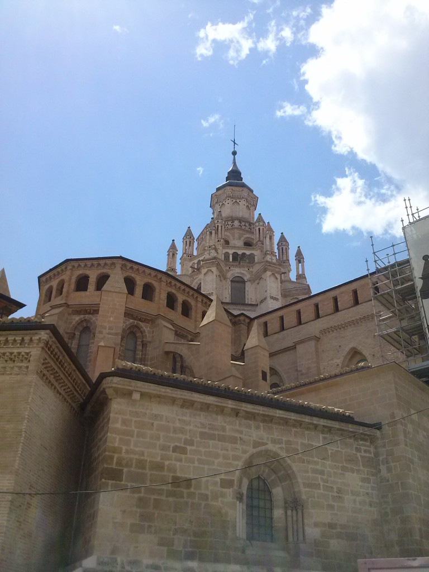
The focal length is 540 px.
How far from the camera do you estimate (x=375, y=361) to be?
965 inches

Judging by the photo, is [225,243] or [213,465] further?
[225,243]

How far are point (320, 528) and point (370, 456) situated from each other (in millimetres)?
2856

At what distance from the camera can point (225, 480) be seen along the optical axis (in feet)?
41.5

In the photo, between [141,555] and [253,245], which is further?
[253,245]

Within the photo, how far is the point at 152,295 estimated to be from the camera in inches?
992

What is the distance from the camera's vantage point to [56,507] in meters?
12.6

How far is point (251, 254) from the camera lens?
53.7m

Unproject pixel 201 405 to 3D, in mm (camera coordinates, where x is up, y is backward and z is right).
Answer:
(-2922, -13062, -320)

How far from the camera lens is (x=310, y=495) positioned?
44.6 feet

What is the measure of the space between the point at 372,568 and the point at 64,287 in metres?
19.1

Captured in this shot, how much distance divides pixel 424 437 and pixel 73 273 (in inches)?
643

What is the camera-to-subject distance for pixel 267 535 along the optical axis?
13.1 m

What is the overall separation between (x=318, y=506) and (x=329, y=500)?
0.45 meters

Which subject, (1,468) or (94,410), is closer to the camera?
(1,468)

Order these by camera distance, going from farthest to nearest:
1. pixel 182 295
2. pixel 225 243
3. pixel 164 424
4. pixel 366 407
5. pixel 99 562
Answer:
pixel 225 243 > pixel 182 295 > pixel 366 407 > pixel 164 424 > pixel 99 562

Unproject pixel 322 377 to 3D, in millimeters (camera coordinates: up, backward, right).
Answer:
(-3157, -18516, 3717)

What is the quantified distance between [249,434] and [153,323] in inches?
454

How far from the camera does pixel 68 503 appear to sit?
13.1m

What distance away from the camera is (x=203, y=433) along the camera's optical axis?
505 inches

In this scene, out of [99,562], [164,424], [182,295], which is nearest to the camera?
[99,562]

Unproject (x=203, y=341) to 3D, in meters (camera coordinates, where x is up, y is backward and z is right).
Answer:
(-2.29, -22.05, -0.45)

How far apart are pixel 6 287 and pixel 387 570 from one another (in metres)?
16.1
